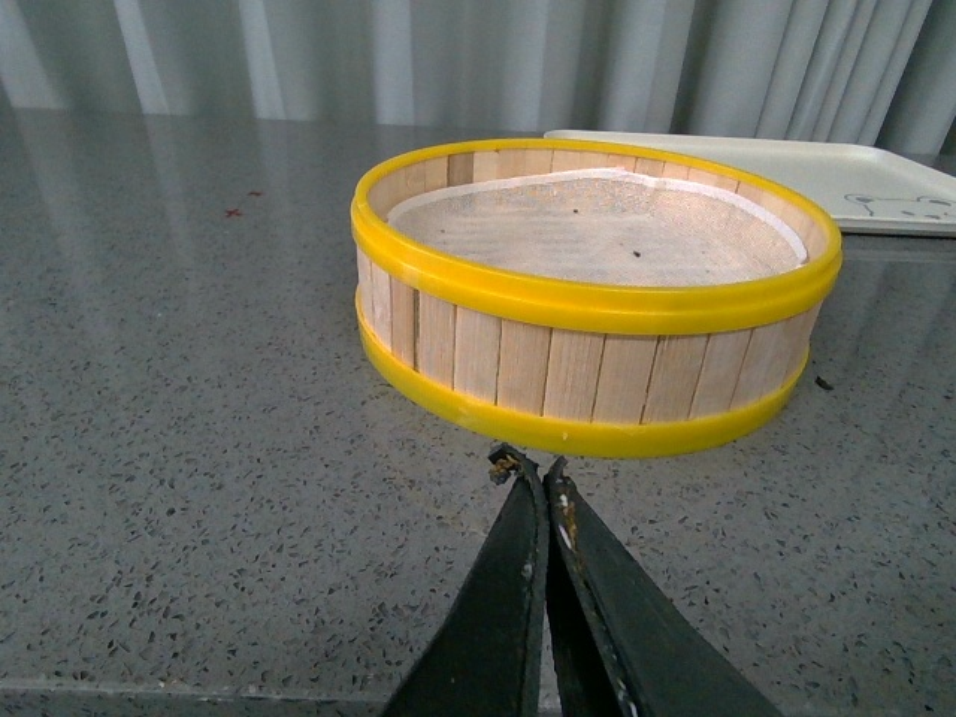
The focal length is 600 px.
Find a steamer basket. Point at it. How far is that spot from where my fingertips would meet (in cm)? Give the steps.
Where the fingertips would meet: pixel (529, 492), depth ≈ 10.2 cm
Steamer basket: pixel (539, 362), depth ≈ 20.7 cm
Forward = object depth − fingertip depth = 20.7 − 10.2 = 10.5 cm
Right of the fingertips ≈ 1.3 cm
Down from the fingertips ≈ -2.3 cm
Distance = √(forward² + right² + down²) = √(10.5² + 1.3² + (-2.3)²) = 10.8 cm
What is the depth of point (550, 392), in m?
0.212
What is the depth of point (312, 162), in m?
0.568
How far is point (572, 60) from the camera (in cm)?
68.6
